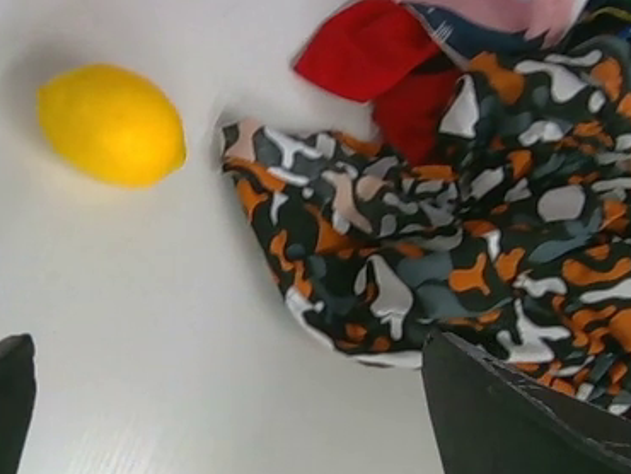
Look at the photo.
Before grasping the camouflage cloth near (503, 229), should you move the gripper right?

Yes.

How far in front of the end effector tip, along its axis, is the camouflage cloth near (503, 229)? Measure in m. A rough figure will do.

Roughly 0.21 m.

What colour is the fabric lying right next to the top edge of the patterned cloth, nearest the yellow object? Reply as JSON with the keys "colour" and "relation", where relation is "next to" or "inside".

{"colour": "red", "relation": "next to"}

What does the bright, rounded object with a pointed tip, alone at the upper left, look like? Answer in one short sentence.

It looks like a yellow lemon.

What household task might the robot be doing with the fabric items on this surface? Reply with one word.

Tidying

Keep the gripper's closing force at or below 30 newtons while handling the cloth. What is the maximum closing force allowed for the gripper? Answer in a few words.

30 newtons

Do you know how far the fingertips are from the red cloth near (376, 62)? Measure in m. A rough figure will do.

Roughly 0.39 m.

